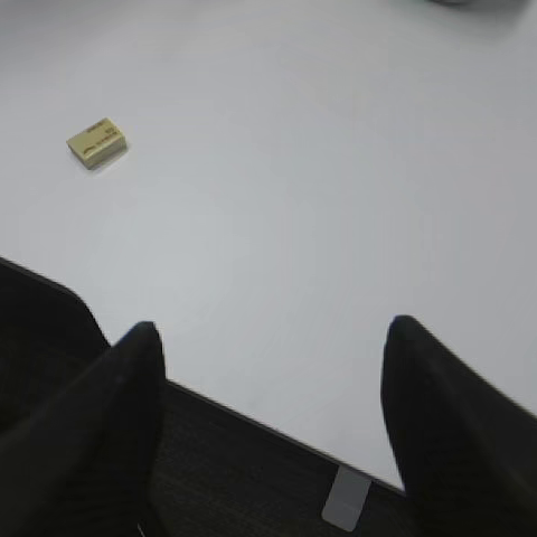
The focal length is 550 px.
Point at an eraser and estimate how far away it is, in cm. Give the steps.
Position in the image: (100, 142)
Endpoints: (77, 156), (119, 131)
Span in pixels = √((119 − 77)² + (156 − 131)²) = 49 px
True span ≈ 3.2 cm
Depth = focal length × true span / span in pixels = 550 × 3.2 / 49 = 35.9 cm
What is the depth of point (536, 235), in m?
0.38
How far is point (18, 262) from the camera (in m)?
0.34
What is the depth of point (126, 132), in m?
0.39
